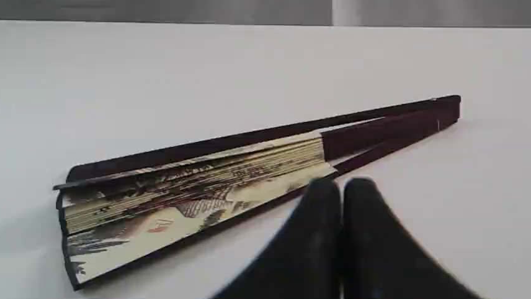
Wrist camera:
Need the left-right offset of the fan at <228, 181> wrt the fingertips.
8.4 centimeters left
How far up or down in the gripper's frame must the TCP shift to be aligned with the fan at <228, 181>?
15.0 centimeters down
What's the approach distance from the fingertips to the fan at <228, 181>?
28.2 centimeters
